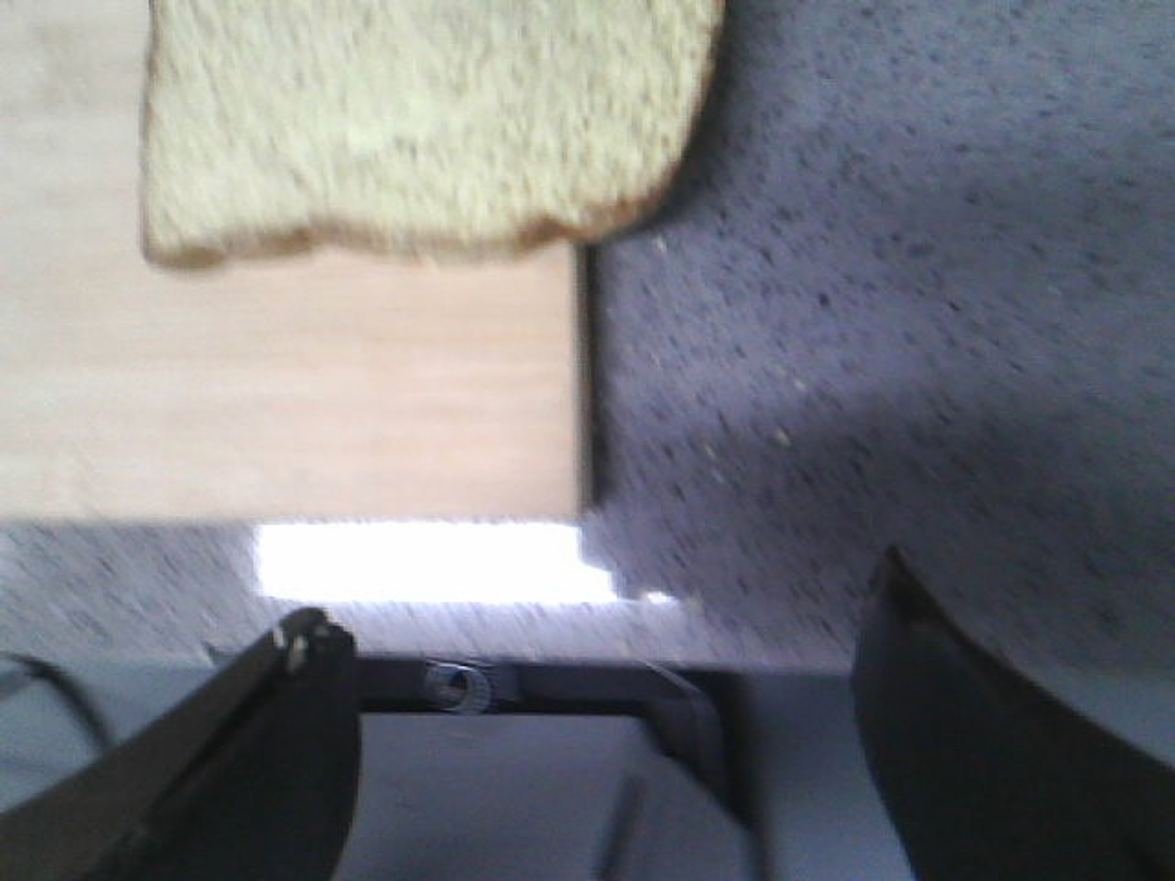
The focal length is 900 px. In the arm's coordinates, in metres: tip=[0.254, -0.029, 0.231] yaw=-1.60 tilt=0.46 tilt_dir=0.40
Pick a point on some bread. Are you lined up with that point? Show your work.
Bread: at (447, 129)
Going straight down, the gripper lands at: (695, 564)
Gap right in the image ≈ -0.051 m
Gap up in the image ≈ 0.107 m
Image right, in the arm's axes = (cos(yaw), sin(yaw)) = (cos(-1.60), sin(-1.60)) = (-0.029, -1.000)
Image up, in the arm's axes = (-sin(yaw), cos(yaw)) = (1.000, -0.029)
Move = gap right * image right + gap up * image up = -0.051 * (-0.029, -1.000) + 0.107 * (1.000, -0.029) = (0.108, 0.048) m
Target = tip + move = (0.254, -0.029) + (0.108, 0.048) = (0.362, 0.019) m
Distance to move = sqrt(0.108^2 + 0.048^2) = 0.118 m
Lined up (within 0.02 m)? 0.118 >= 0.02, so no
